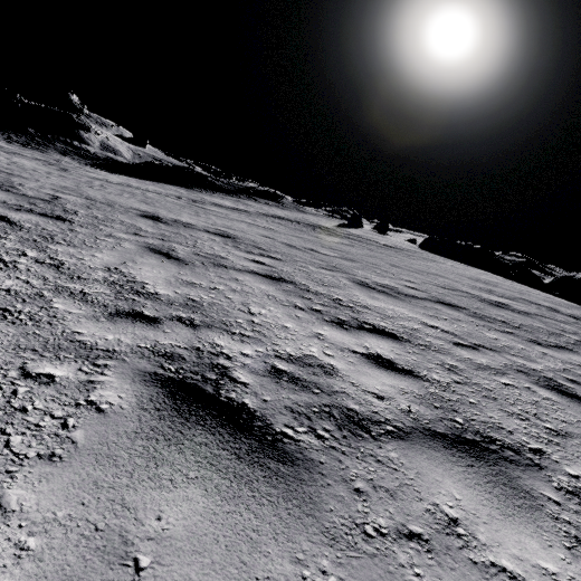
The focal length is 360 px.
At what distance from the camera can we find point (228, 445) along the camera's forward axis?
72.3 inches

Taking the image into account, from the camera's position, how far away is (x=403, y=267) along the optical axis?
1288cm

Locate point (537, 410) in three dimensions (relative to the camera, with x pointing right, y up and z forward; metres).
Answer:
(2.29, -1.11, 3.27)

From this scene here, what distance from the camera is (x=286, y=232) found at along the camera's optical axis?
15.4 metres

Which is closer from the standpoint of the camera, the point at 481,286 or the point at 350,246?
the point at 481,286

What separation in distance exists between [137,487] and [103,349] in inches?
48.7

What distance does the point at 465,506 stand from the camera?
71.5 inches

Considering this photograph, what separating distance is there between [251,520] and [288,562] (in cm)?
21

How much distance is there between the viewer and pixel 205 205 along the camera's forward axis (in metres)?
20.0

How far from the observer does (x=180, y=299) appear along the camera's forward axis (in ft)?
12.4

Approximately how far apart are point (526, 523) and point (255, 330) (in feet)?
7.91

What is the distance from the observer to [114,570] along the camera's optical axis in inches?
45.6

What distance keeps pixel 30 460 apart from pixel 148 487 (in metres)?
0.48

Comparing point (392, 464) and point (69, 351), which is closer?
point (392, 464)

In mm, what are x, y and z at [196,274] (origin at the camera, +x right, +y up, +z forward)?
(-1304, 233, 4977)

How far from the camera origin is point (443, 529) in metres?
1.64

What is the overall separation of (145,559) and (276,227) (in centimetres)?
1620

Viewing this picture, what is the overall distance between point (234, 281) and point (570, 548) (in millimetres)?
4282

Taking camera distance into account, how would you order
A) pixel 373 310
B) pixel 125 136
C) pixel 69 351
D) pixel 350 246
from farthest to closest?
pixel 125 136
pixel 350 246
pixel 373 310
pixel 69 351

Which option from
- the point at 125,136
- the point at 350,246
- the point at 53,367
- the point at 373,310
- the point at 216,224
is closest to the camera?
the point at 53,367

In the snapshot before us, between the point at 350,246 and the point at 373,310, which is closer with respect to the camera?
the point at 373,310

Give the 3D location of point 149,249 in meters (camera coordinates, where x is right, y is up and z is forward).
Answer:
(-2.25, 0.66, 5.73)

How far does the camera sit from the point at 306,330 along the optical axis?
12.6 ft
